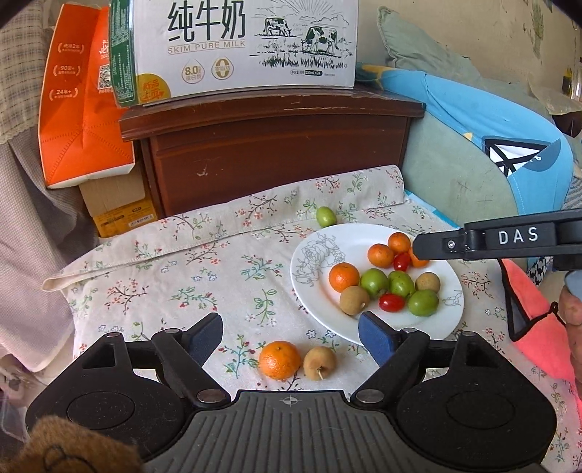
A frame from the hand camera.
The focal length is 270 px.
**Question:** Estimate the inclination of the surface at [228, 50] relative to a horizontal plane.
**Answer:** 87°

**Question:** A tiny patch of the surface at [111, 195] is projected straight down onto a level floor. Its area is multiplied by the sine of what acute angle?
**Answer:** 7°

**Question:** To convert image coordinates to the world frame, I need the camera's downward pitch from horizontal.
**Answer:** 36°

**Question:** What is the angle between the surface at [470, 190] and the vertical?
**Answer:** 0°

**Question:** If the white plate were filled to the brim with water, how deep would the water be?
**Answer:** 1.3cm

